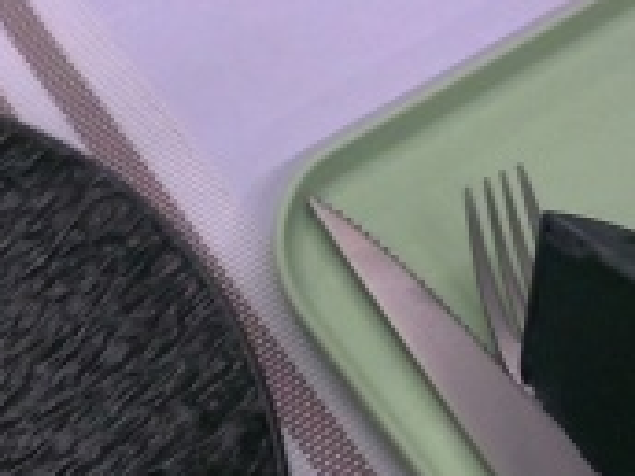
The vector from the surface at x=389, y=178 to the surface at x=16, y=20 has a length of 12.2 cm.
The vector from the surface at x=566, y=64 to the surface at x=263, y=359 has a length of 13.1 cm.
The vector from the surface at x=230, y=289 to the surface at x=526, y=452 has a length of 7.8 cm.
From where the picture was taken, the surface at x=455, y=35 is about 25.6 cm away.
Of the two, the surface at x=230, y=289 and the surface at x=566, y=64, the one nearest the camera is the surface at x=230, y=289.
